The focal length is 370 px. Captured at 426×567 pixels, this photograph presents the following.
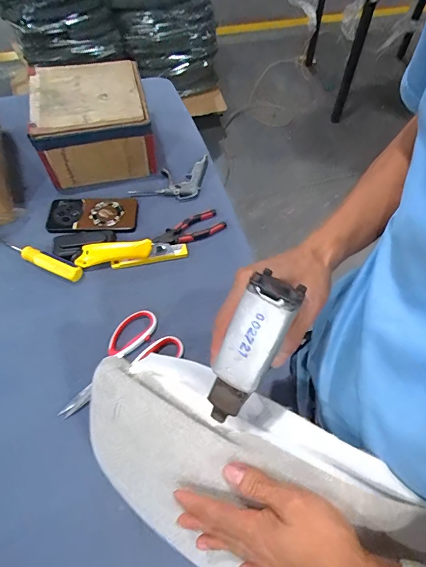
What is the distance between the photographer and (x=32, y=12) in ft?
4.838

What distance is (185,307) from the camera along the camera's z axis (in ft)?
2.026

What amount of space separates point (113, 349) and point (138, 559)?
0.265 meters

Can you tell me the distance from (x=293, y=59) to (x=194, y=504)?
2.438m

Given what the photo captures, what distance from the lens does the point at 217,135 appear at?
209.1cm

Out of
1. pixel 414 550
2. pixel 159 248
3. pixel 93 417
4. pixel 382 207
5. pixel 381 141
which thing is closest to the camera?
pixel 414 550

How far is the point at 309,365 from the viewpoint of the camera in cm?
39.5

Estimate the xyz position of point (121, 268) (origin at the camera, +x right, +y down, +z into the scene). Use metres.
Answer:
(-0.162, -0.026, 0.653)

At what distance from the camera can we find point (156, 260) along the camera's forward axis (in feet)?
2.162

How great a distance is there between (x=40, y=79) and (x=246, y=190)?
1160mm

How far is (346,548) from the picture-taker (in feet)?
0.848

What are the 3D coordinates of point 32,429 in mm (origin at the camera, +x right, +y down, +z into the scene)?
(-236, 192, 485)

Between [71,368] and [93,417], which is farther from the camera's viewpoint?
[71,368]

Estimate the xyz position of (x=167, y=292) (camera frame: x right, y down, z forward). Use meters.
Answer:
(-0.078, 0.015, 0.633)

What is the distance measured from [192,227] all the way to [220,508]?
49.0 centimetres

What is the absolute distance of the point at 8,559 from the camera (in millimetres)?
417

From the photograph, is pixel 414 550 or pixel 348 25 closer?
pixel 414 550

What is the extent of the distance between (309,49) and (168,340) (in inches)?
89.35

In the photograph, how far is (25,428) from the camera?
0.486 m

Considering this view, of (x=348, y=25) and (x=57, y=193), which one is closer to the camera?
(x=57, y=193)

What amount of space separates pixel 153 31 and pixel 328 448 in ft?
6.243

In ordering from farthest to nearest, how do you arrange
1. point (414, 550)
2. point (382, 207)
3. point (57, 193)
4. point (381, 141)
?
point (381, 141) > point (57, 193) > point (382, 207) > point (414, 550)

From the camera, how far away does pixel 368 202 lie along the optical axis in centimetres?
35.9
